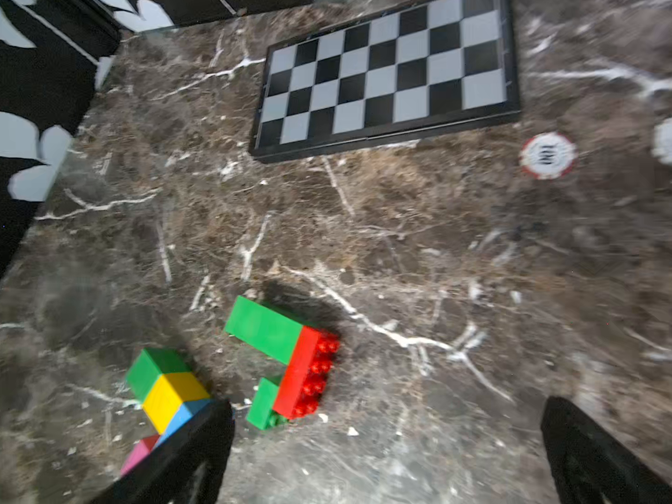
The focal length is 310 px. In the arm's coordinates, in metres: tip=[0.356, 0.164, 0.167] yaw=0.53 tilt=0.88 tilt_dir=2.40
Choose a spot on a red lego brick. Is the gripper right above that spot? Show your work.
Red lego brick: pixel (302, 385)
Going straight down, the gripper lands at: (454, 386)
Error right in the image ≈ -0.113 m
Error up in the image ≈ -0.001 m
Image right, in the arm's axes = (cos(yaw), sin(yaw)) = (cos(0.53), sin(0.53)) = (0.863, 0.506)
Image up, in the arm's axes = (-sin(yaw), cos(yaw)) = (-0.506, 0.863)
Move = error right × image right + error up × image up = -0.113 × (0.863, 0.506) + (-0.001) × (-0.506, 0.863) = (-0.097, -0.058) m
Target = tip + move = (0.356, 0.164) + (-0.097, -0.058) = (0.259, 0.106) m
Distance to move = √((-0.097)² + (-0.058)²) = 0.113 m
Lined up (within 0.02 m)? 0.113 ≥ 0.02, so no
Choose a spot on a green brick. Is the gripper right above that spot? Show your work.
Green brick: pixel (255, 324)
Going straight down, the gripper lands at: (454, 386)
Error right in the image ≈ -0.165 m
Error up in the image ≈ 0.043 m
Image right, in the arm's axes = (cos(yaw), sin(yaw)) = (cos(0.53), sin(0.53)) = (0.863, 0.506)
Image up, in the arm's axes = (-sin(yaw), cos(yaw)) = (-0.506, 0.863)
Move = error right × image right + error up × image up = -0.165 × (0.863, 0.506) + 0.043 × (-0.506, 0.863) = (-0.164, -0.046) m
Target = tip + move = (0.356, 0.164) + (-0.164, -0.046) = (0.192, 0.118) m
Distance to move = √((-0.164)² + (-0.046)²) = 0.170 m
Lined up (within 0.02 m)? 0.170 ≥ 0.02, so no
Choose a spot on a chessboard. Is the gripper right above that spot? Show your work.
Chessboard: pixel (410, 72)
Going straight down, the gripper lands at: (454, 386)
Error right in the image ≈ -0.020 m
Error up in the image ≈ 0.262 m
Image right, in the arm's axes = (cos(yaw), sin(yaw)) = (cos(0.53), sin(0.53)) = (0.863, 0.506)
Image up, in the arm's axes = (-sin(yaw), cos(yaw)) = (-0.506, 0.863)
Move = error right × image right + error up × image up = -0.020 × (0.863, 0.506) + 0.262 × (-0.506, 0.863) = (-0.150, 0.216) m
Target = tip + move = (0.356, 0.164) + (-0.150, 0.216) = (0.206, 0.380) m
Distance to move = √((-0.150)² + 0.216²) = 0.263 m
Lined up (within 0.02 m)? 0.263 ≥ 0.02, so no
